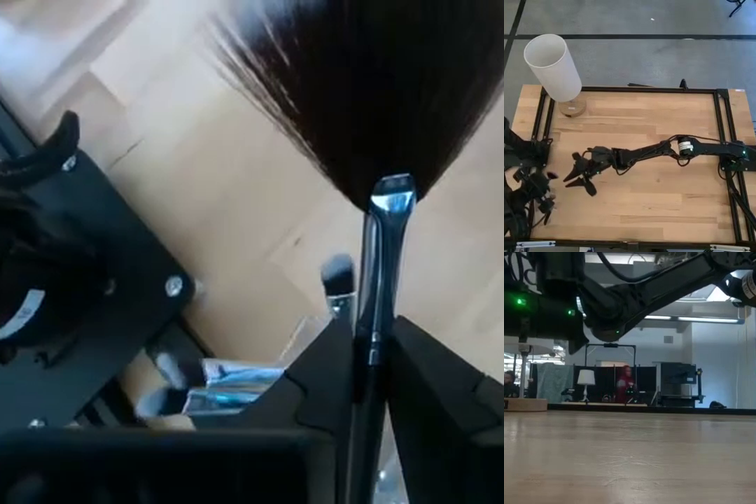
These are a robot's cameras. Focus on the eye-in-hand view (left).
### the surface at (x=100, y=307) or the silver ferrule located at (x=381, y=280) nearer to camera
The silver ferrule located at (x=381, y=280)

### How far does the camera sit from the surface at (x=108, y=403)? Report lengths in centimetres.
24.6 centimetres

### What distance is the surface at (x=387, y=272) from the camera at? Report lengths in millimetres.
89 millimetres

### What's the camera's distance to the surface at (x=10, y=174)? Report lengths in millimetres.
276 millimetres

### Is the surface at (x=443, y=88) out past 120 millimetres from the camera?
Nope

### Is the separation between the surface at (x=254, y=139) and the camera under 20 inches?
Yep

